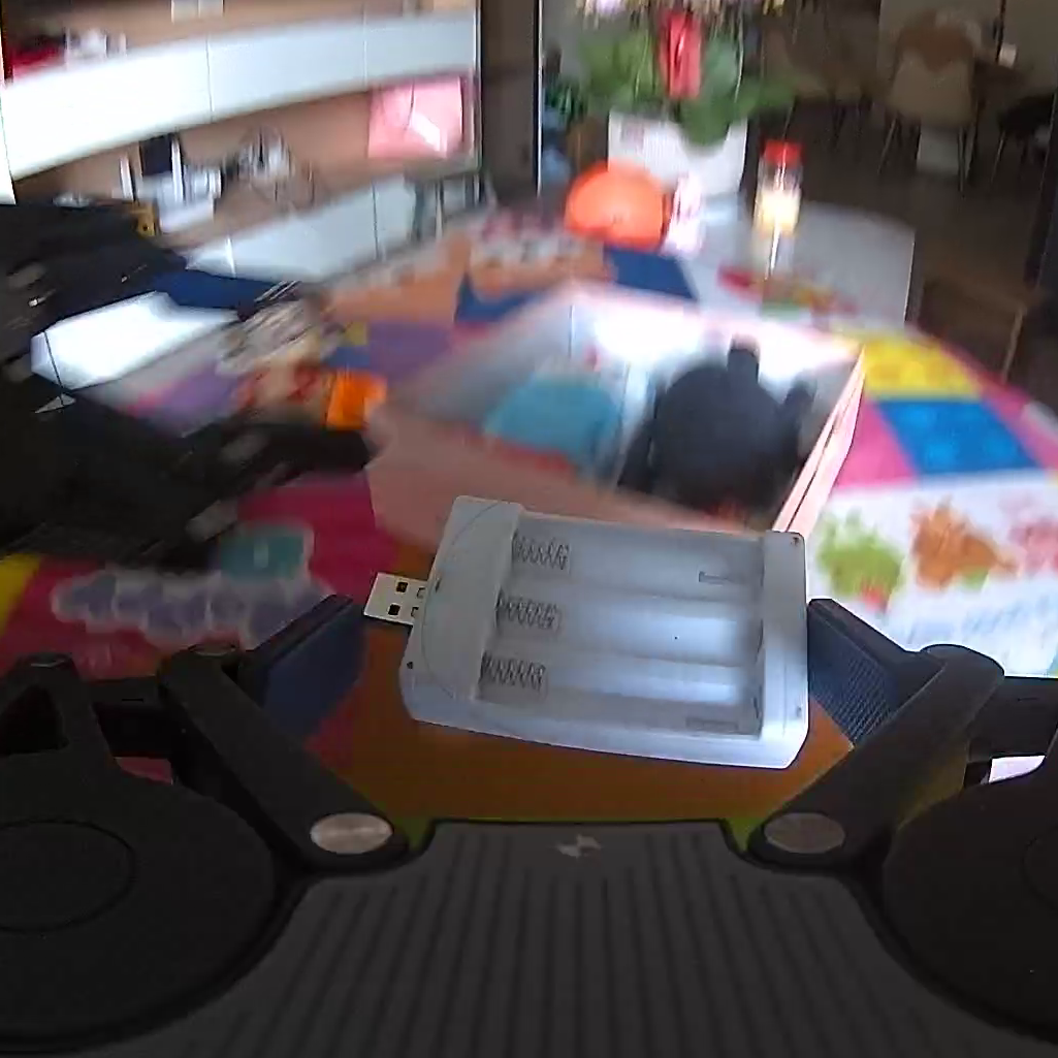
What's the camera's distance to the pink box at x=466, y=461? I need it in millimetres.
Maybe 335 millimetres.

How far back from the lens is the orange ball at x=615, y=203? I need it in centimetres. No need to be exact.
Approximately 104 centimetres.

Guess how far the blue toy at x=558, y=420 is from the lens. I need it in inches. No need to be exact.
The depth is 16 inches.

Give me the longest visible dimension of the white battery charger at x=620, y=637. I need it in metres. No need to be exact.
0.06 metres or so.

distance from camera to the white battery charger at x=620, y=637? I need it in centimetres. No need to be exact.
I'd say 12 centimetres.

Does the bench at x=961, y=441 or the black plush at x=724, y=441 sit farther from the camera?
I think the bench.

